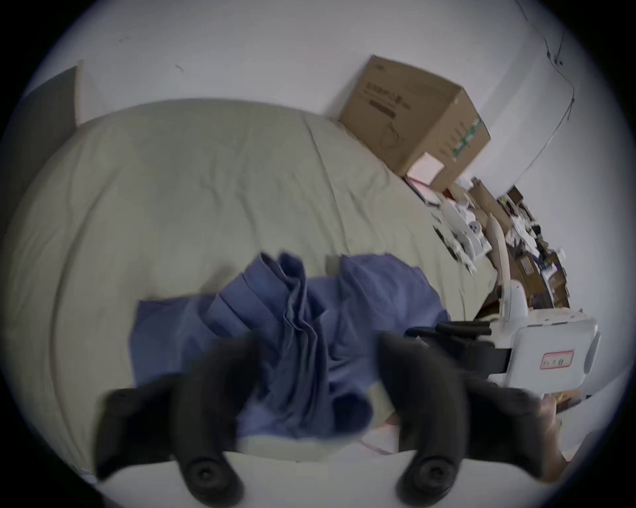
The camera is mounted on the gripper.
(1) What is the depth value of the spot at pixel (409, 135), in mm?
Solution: about 618 millimeters
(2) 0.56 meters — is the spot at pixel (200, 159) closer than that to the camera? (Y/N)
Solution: Y
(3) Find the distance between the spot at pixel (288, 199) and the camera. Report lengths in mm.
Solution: about 333 millimeters
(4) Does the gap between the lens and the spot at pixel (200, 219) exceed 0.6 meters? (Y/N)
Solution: N
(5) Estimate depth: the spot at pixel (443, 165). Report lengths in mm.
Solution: about 732 millimeters
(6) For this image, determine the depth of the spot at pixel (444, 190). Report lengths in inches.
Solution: about 37.2 inches
